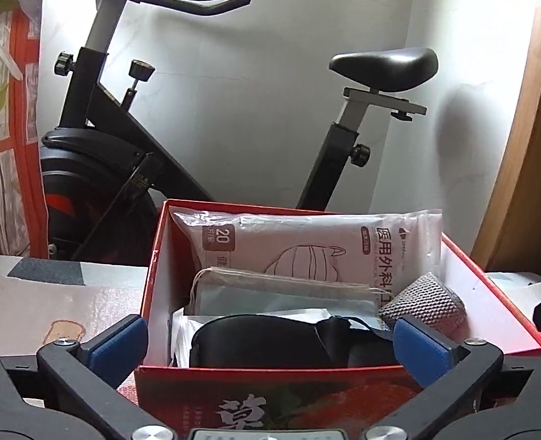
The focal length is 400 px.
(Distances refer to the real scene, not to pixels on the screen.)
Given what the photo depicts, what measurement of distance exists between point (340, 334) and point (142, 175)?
0.646m

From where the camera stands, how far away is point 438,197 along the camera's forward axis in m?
0.913

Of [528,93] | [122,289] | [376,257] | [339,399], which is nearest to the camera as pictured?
[339,399]

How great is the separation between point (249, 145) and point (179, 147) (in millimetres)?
208

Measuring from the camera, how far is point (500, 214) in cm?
67.0

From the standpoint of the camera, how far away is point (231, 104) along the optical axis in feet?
3.611

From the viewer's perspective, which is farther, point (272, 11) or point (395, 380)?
point (272, 11)

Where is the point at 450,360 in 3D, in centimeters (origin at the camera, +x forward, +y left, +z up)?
(9.9, -5.1, -3.9)

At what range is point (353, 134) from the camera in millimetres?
885

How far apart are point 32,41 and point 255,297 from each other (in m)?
0.598

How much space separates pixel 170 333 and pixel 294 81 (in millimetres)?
947

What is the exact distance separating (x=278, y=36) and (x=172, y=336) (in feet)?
3.155

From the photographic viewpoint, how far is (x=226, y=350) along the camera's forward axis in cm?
27.3

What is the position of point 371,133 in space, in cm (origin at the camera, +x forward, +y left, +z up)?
(119.3, -31.6, 27.2)

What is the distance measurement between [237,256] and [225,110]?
32.31 inches

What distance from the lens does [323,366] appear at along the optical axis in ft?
0.942

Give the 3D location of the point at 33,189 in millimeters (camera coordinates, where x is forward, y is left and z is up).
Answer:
(653, 446, 58)

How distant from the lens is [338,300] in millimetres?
379

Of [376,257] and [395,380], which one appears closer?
[395,380]

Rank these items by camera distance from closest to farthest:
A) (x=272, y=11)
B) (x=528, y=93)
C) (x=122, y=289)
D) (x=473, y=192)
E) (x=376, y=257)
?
(x=376, y=257) → (x=122, y=289) → (x=528, y=93) → (x=473, y=192) → (x=272, y=11)

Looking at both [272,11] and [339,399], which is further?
[272,11]

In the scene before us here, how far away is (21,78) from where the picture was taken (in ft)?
1.811

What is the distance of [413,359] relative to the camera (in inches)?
4.81
